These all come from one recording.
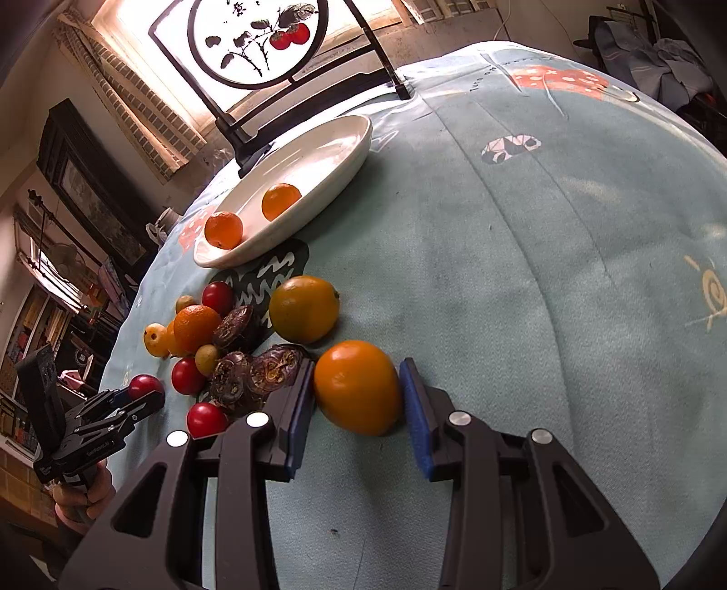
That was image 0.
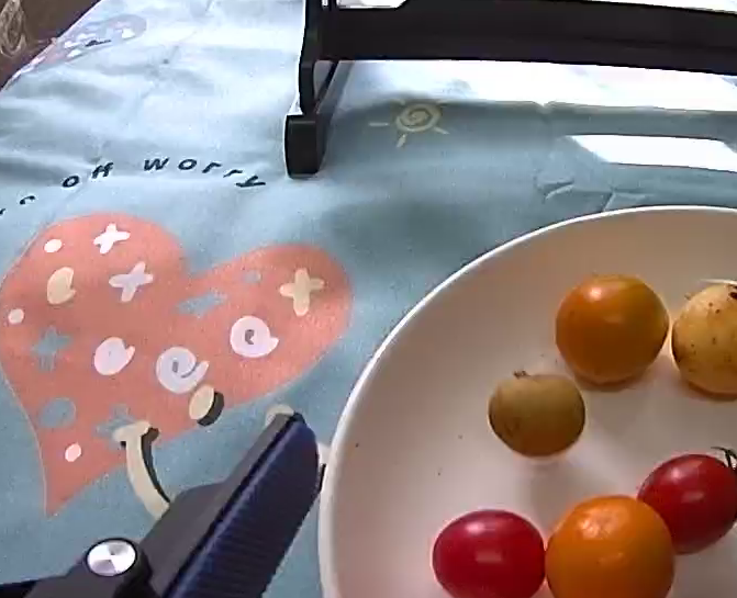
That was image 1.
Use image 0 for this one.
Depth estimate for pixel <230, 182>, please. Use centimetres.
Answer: It's about 53.8 cm away.
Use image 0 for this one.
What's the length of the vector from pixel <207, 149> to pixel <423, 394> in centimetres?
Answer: Around 145.9 cm, point to point.
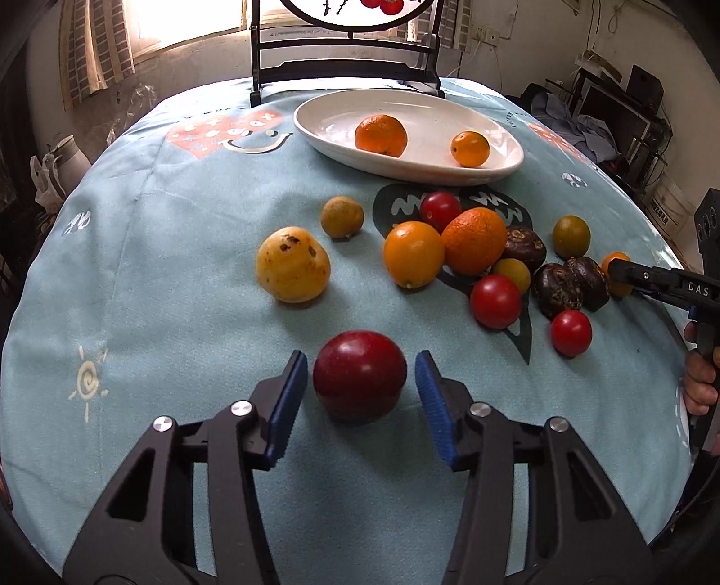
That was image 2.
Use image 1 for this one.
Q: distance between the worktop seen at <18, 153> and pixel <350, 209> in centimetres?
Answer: That's roughly 21.4 cm.
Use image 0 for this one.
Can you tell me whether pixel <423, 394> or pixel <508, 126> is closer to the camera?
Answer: It looks like pixel <423, 394> is nearer.
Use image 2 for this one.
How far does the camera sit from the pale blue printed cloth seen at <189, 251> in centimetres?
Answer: Its depth is about 15.7 cm.
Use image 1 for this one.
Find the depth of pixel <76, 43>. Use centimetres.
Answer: 46.6 cm from the camera.
